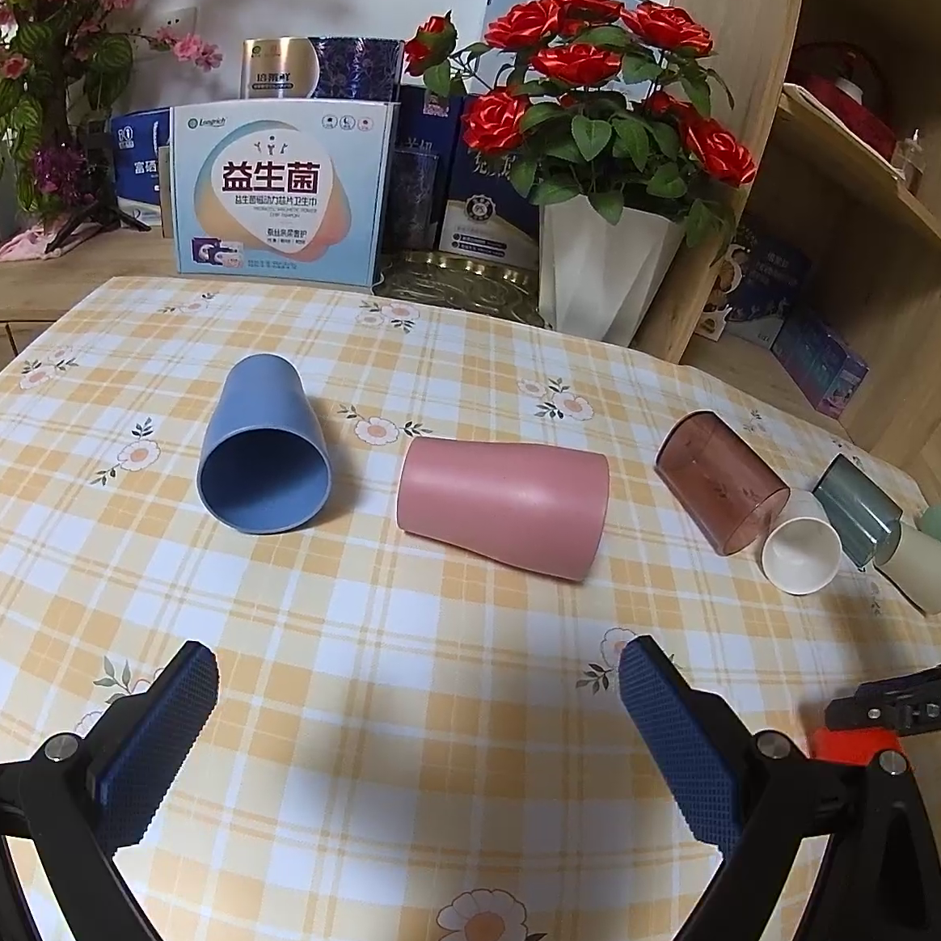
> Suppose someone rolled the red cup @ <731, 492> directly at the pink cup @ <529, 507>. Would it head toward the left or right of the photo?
left
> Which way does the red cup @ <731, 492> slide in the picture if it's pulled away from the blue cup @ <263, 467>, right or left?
right
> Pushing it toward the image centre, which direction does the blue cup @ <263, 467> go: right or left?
right
